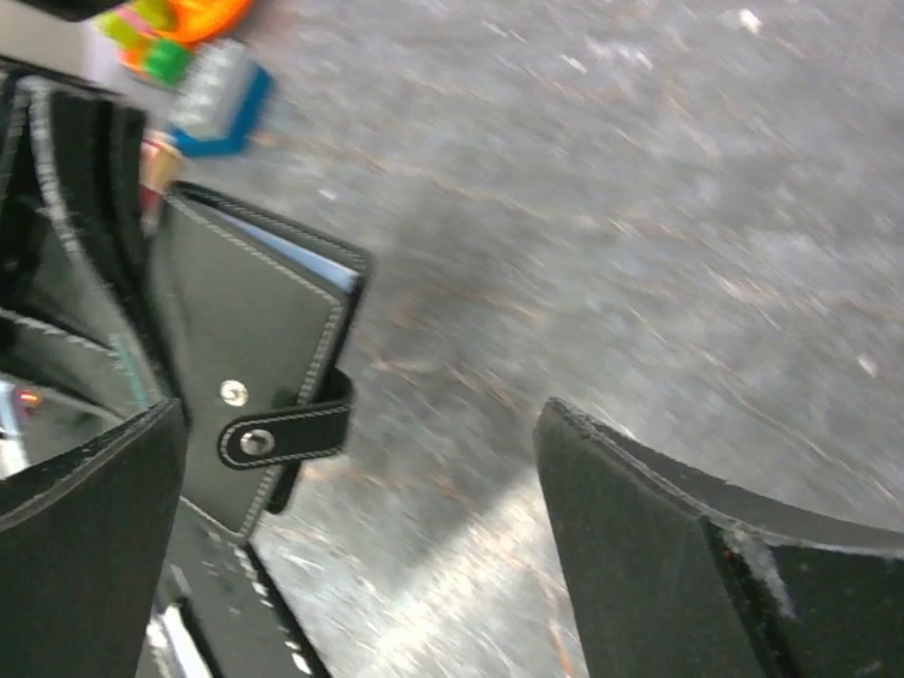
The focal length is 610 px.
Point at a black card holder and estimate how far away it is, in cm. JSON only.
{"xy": [254, 314], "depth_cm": 18.8}
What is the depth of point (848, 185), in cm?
21.8
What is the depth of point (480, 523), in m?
0.247
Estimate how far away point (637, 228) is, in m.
0.255
